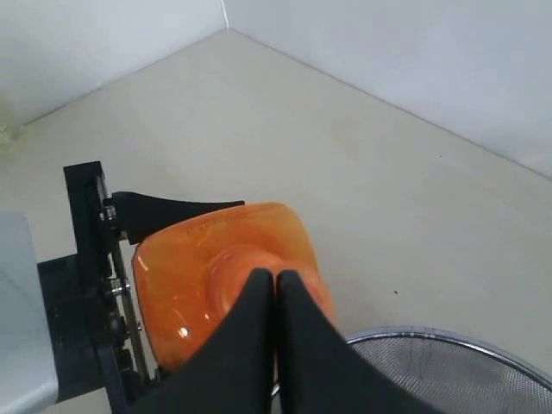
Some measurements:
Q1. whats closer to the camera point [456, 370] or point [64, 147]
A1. Point [456, 370].

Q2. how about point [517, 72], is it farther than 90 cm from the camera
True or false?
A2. False.

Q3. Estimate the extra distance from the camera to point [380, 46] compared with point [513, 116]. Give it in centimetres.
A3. 9.3 cm.

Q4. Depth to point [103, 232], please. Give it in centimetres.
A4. 18.8 cm.

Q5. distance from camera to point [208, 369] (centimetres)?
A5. 7.1 cm.

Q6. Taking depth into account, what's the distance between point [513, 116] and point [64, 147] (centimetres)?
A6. 52.9 cm.

